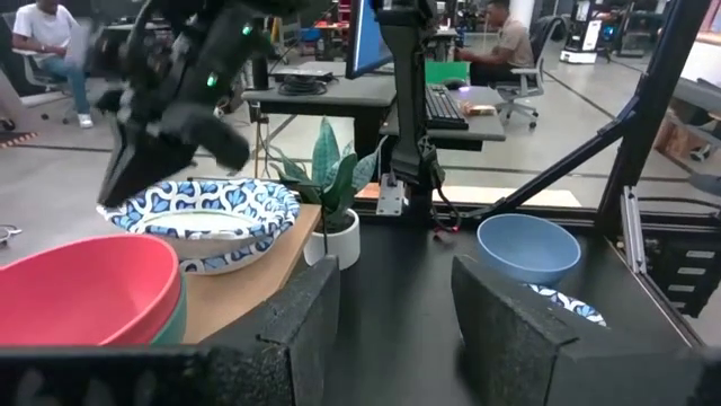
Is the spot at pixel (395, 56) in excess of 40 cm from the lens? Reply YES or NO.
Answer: YES
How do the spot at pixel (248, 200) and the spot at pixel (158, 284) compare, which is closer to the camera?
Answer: the spot at pixel (158, 284)
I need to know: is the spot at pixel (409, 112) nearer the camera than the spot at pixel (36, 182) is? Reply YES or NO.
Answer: YES
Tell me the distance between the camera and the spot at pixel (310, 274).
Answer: 9 cm
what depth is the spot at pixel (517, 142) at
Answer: 351 cm
